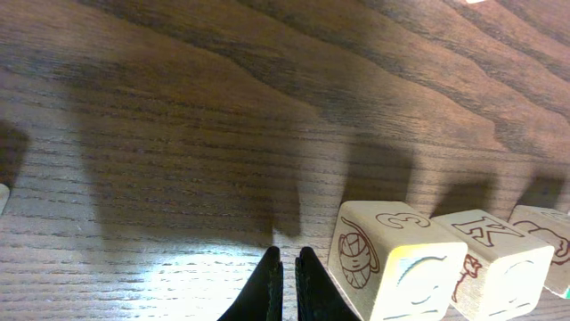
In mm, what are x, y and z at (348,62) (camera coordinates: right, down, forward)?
(20, -31, 92)

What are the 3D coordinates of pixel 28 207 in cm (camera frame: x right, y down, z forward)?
(-6.9, 1.2, 7.6)

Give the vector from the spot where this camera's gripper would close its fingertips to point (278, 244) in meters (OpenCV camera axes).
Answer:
(-0.002, -0.004, 0.008)

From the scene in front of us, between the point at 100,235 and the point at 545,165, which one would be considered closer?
the point at 100,235

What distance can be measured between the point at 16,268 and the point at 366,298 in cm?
10.1

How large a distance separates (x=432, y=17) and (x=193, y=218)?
10.2 cm

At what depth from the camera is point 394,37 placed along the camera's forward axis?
94mm

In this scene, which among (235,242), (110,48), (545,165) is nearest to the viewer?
(110,48)

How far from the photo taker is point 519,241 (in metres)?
0.10

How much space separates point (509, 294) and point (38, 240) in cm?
15.4

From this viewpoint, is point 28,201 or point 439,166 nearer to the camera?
point 28,201

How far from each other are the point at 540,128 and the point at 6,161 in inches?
7.55

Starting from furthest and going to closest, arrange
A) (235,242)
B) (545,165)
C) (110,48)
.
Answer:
1. (545,165)
2. (235,242)
3. (110,48)

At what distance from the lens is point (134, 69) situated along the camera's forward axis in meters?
0.07

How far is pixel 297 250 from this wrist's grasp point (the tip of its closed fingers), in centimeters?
1.2

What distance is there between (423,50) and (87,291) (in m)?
0.13

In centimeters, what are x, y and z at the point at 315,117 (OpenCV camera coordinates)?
(0.9, -1.4, 9.4)

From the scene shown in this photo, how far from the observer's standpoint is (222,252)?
3.85 inches

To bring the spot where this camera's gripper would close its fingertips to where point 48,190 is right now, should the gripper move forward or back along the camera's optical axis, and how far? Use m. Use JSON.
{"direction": "back", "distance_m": 0.019}

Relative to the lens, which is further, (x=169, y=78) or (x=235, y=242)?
(x=235, y=242)

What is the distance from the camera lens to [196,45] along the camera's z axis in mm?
77

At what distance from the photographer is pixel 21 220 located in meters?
0.08

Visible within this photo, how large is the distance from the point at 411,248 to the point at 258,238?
0.05 m

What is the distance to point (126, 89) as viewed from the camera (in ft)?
0.25

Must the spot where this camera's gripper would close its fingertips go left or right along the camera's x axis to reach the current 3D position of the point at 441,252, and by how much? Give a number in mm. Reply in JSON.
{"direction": "right", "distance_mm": 47}

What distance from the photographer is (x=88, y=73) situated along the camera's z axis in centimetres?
7.2

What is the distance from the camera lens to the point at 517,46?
110mm
